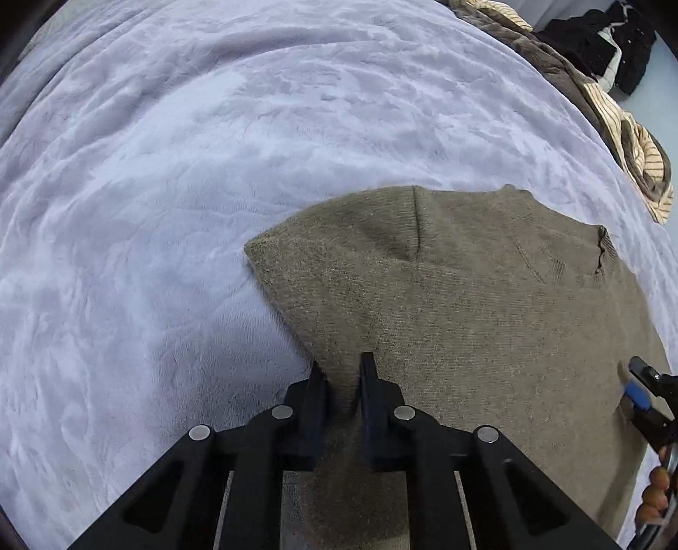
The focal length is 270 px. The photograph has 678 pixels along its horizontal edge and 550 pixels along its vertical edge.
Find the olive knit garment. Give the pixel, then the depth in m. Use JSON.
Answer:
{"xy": [473, 298], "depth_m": 0.131}

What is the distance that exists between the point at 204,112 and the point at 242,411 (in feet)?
0.647

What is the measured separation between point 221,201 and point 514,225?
18.6 centimetres

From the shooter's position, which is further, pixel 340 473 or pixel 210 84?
pixel 210 84

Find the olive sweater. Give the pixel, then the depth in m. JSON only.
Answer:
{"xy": [452, 298], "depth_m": 0.129}

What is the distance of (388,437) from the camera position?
68mm

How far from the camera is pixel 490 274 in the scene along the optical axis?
13.9cm

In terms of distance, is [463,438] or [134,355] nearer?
[463,438]

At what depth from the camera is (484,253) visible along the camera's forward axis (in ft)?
0.473

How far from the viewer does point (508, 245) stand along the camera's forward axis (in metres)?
0.152

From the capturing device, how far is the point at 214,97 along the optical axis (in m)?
0.163

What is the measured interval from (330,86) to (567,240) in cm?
23.0

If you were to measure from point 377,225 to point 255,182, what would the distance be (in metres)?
0.070

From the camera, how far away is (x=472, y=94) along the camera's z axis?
209 millimetres

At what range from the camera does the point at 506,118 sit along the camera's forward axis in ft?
0.695

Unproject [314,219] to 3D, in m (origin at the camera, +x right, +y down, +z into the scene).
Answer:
(-0.012, -0.027, 0.131)

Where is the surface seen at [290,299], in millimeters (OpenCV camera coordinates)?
(-21, 11, 115)

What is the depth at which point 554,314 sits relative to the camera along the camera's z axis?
0.140 meters

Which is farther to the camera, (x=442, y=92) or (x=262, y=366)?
(x=442, y=92)
